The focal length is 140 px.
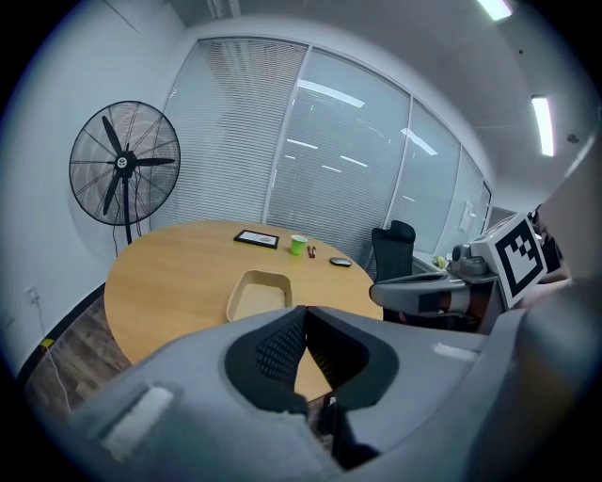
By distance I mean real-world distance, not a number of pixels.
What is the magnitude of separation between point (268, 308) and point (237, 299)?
0.07m

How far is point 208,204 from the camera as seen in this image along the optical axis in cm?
98.1

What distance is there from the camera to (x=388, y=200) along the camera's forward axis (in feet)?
3.93

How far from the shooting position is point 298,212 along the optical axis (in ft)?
3.66

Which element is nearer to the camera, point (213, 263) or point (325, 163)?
point (213, 263)

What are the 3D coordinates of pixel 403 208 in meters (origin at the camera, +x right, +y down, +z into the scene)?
(1.005, -0.290, 1.238)

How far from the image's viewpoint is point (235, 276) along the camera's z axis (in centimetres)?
38.2

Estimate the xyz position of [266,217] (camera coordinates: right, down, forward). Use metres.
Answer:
(-0.283, -0.154, 1.094)

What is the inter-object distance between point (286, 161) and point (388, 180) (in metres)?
0.91

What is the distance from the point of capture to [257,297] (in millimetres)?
314

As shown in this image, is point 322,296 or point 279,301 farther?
point 322,296

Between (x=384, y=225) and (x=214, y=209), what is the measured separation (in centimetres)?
150.5

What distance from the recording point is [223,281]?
1.144ft

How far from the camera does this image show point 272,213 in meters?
1.09

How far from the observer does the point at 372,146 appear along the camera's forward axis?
1.02 meters

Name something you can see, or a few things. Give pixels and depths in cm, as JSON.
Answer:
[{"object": "container", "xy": [258, 294], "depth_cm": 32.1}]

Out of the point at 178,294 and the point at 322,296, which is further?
the point at 322,296

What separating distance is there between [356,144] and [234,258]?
120.1 cm
